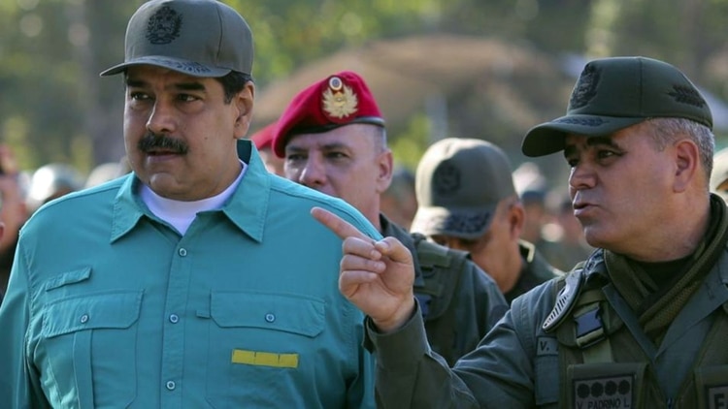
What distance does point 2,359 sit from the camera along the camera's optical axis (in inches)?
377

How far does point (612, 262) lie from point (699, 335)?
574 mm

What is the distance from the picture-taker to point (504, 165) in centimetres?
1598

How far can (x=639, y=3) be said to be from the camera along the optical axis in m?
65.4

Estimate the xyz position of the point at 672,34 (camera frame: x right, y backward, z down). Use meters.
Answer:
(6.95, -65.31, -3.84)

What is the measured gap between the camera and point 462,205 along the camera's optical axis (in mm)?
15531

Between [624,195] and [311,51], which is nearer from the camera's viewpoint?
[624,195]

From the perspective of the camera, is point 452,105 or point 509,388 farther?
point 452,105

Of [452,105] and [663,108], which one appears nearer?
[663,108]

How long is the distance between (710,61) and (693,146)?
2269 inches

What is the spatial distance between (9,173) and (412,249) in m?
6.68

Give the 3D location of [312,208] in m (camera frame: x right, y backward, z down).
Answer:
(-0.16, -8.98, 0.01)

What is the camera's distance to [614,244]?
923cm

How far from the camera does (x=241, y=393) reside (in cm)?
888

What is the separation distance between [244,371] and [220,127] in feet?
3.11

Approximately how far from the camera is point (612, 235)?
9187mm

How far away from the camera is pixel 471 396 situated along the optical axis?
9148mm

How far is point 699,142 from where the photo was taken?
9.41 metres

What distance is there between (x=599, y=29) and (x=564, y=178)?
372cm

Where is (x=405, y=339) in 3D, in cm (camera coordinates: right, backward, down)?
(12, -857, 40)

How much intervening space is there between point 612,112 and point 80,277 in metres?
1.78
